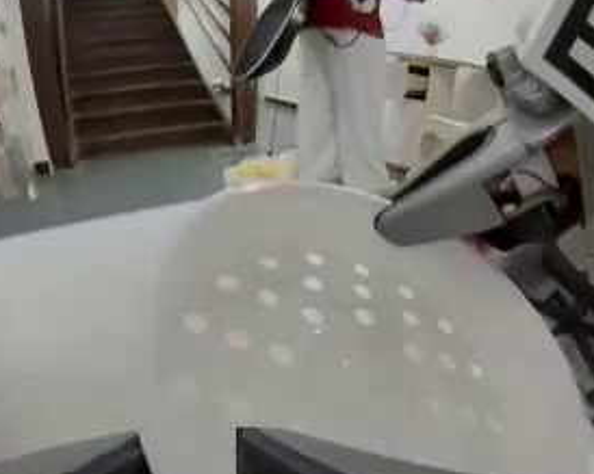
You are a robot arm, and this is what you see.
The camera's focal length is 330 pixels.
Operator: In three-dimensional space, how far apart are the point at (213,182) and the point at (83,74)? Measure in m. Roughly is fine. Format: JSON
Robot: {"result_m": 1.7}
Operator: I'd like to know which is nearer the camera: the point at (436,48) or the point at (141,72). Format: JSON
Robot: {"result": "point at (436,48)"}
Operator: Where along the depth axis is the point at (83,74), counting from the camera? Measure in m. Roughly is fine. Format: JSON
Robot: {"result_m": 2.3}
